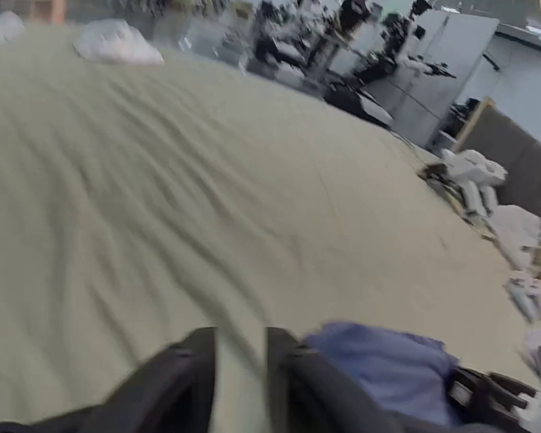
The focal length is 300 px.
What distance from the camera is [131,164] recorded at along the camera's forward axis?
330mm

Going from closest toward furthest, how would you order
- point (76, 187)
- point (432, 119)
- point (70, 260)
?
1. point (70, 260)
2. point (76, 187)
3. point (432, 119)

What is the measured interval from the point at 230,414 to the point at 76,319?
132 mm

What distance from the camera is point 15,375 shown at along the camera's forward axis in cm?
12.5

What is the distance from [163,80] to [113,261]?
1.664ft

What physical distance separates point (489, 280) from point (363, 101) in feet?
7.798

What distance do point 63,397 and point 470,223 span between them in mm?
972

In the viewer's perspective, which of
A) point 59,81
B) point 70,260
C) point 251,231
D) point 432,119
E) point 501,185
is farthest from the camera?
point 432,119

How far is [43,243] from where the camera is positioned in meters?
0.204

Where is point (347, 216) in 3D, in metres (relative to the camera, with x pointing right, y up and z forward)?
(0.122, -0.001, 0.459)

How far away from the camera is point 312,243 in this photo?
14.51 inches

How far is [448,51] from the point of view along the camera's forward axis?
256.2cm

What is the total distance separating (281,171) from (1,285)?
0.405 m

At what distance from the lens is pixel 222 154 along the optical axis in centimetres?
43.7

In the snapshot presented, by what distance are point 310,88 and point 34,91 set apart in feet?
11.796

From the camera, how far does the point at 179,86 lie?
590mm

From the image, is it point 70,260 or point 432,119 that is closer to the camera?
point 70,260

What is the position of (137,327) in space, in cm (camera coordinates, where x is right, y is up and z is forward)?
(-9.8, -8.6, 19.9)

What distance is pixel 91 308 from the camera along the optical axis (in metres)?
0.190

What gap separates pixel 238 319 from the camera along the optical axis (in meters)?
0.245

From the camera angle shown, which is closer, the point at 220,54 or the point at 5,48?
the point at 5,48

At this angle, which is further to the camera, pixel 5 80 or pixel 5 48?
pixel 5 48

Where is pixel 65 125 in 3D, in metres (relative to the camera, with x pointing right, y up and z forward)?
(-0.280, 0.124, 0.327)
